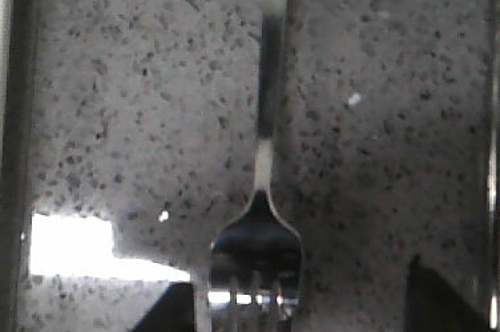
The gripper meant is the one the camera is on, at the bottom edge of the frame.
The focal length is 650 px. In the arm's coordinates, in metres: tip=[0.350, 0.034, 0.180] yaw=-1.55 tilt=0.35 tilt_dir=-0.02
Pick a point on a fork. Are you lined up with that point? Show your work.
Fork: pixel (258, 254)
Spot straight below the gripper: (302, 264)
Offset right in the image ≈ -0.012 m
Offset up in the image ≈ 0.003 m
Image right, in the arm's axes = (cos(yaw), sin(yaw)) = (cos(-1.55), sin(-1.55)) = (0.021, -1.000)
Image up, in the arm's axes = (-sin(yaw), cos(yaw)) = (1.000, 0.021)
Move = offset right × image right + offset up × image up = -0.012 × (0.021, -1.000) + 0.003 × (1.000, 0.021) = (0.003, 0.012) m
Goal = tip + move = (0.350, 0.034) + (0.003, 0.012) = (0.353, 0.046) m
Distance to move = √(0.003² + 0.012²) = 0.012 m
Lined up (within 0.02 m)? 0.012 < 0.02, so yes
